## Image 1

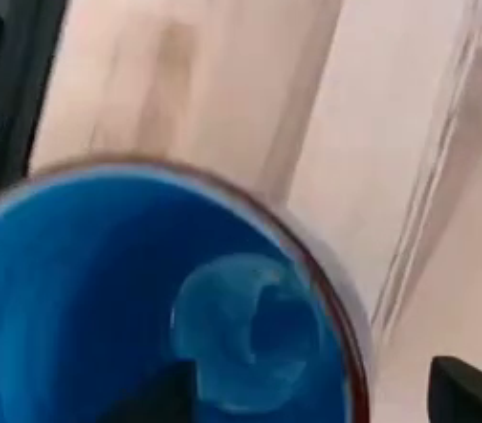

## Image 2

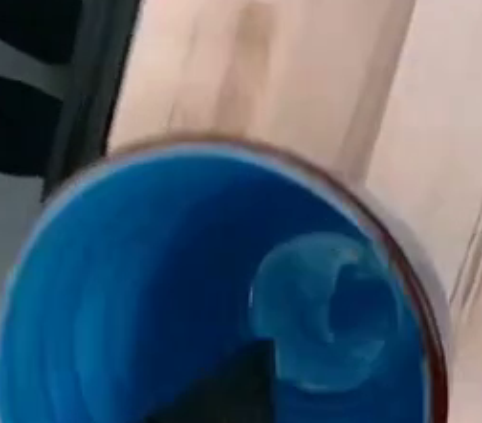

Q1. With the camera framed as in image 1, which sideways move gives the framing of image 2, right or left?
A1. Left

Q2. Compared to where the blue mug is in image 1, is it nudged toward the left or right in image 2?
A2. Right

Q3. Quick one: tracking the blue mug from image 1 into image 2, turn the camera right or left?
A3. Right

